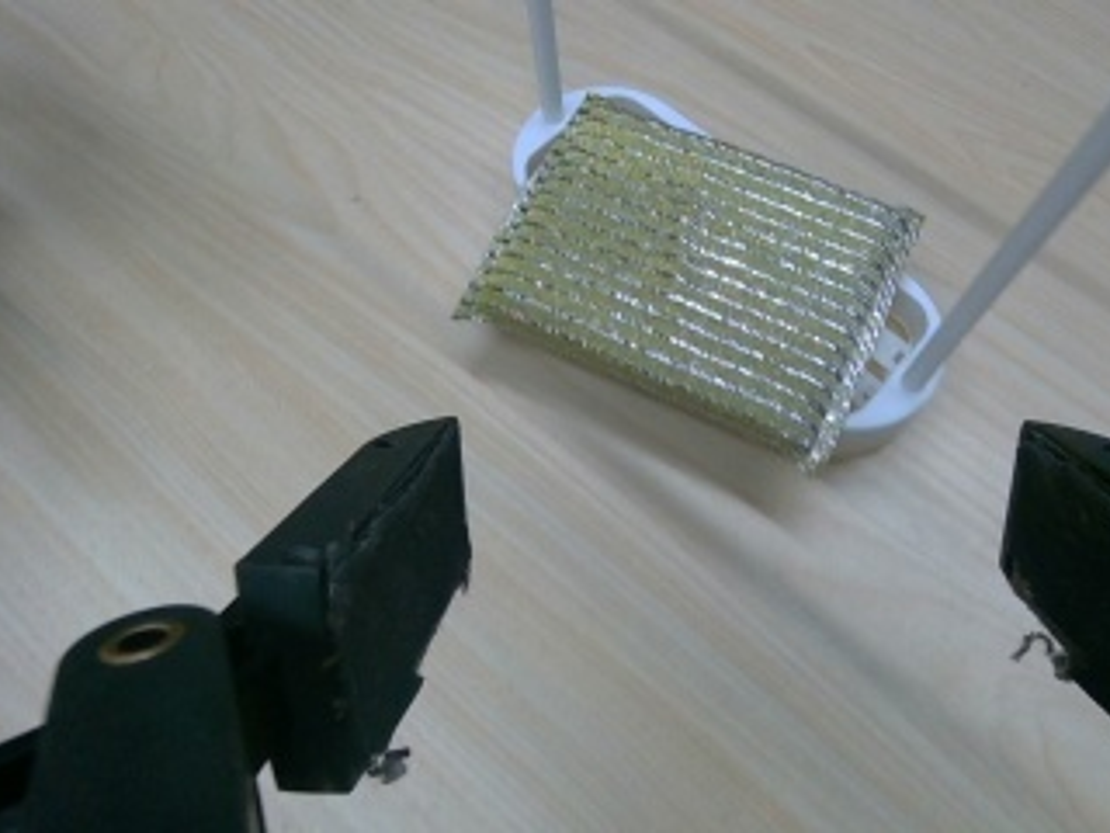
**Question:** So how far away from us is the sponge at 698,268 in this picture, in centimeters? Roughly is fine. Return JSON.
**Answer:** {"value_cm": 23}

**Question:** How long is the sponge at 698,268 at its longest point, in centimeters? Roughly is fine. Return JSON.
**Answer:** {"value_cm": 12}

